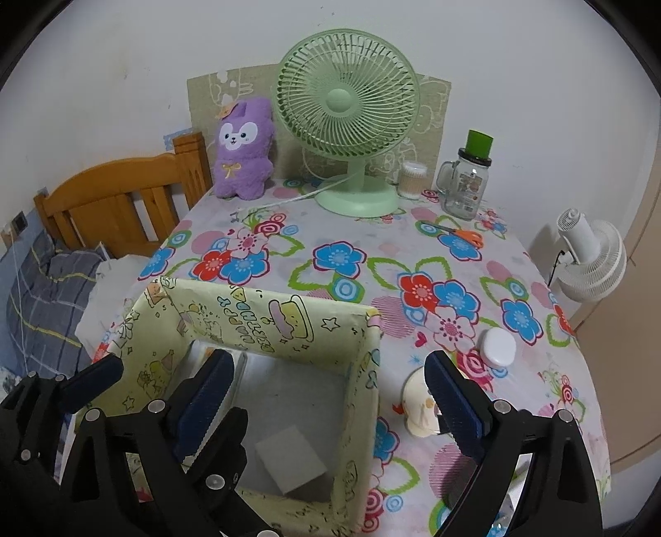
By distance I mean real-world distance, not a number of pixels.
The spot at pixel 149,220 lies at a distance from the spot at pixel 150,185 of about 15.4 centimetres.
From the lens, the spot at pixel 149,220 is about 64.3 centimetres away.
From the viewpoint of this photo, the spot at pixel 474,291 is 32.7 centimetres away.
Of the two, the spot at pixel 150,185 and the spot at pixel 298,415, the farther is the spot at pixel 150,185.
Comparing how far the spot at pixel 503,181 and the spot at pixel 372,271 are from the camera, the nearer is the spot at pixel 372,271.
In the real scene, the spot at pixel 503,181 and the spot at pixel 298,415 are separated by 71.9 centimetres, point to point.
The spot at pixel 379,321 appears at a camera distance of 17.0 centimetres.
